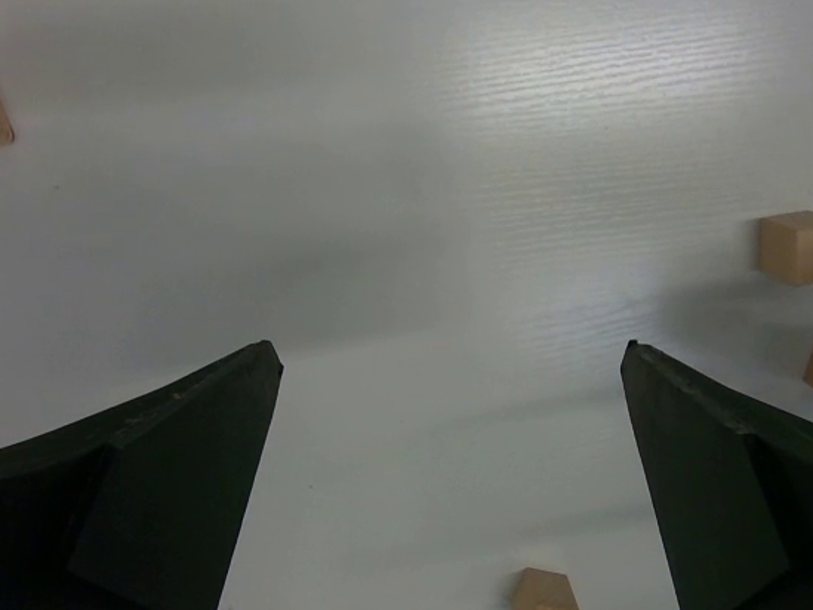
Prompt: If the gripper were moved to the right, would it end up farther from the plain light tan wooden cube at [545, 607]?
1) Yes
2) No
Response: 2

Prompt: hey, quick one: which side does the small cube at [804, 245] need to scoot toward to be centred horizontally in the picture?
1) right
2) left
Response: 2

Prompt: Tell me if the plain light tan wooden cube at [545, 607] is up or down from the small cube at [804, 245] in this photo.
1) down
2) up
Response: 1

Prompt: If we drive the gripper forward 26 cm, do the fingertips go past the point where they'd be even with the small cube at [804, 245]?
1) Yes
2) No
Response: 1

